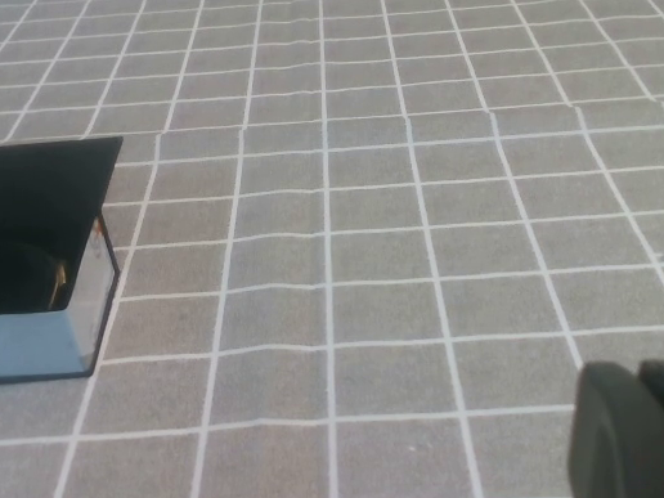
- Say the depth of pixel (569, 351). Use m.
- 0.339 meters
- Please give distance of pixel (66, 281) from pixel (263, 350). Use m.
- 0.091 meters
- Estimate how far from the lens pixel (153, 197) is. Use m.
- 0.458 meters
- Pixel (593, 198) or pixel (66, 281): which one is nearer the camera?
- pixel (66, 281)
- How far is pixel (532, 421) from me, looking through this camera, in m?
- 0.310 meters
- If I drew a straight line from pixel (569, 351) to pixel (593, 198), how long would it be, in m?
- 0.121 meters
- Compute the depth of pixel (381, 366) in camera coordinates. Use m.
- 0.339 meters
